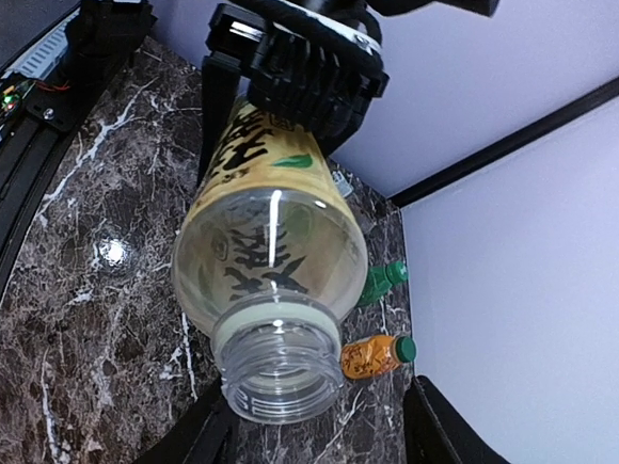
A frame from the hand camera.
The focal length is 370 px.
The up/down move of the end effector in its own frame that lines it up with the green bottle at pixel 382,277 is 8.4 in down.
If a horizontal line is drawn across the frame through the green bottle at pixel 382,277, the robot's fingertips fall below it.
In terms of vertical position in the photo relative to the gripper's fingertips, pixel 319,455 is further down.
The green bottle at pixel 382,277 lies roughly 16.3 in from the fingertips.
